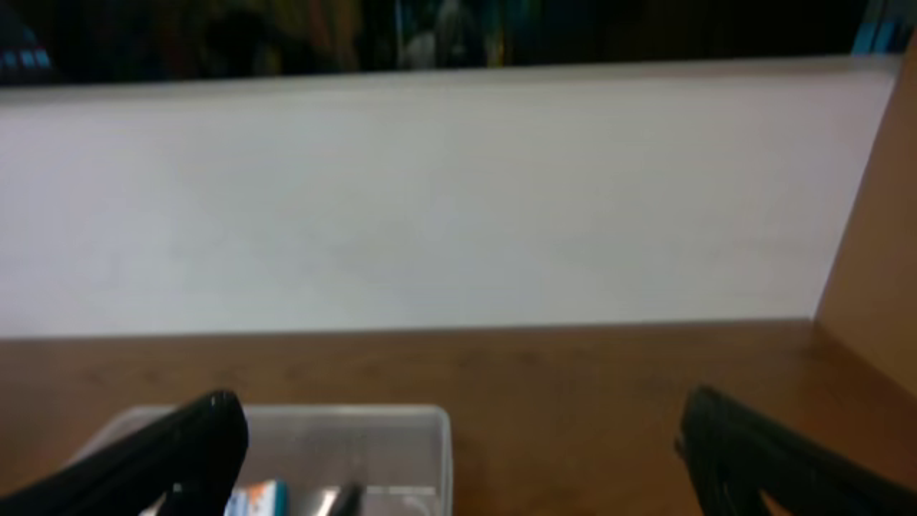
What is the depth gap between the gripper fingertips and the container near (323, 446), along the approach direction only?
0.254 meters
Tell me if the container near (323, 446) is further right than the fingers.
nope
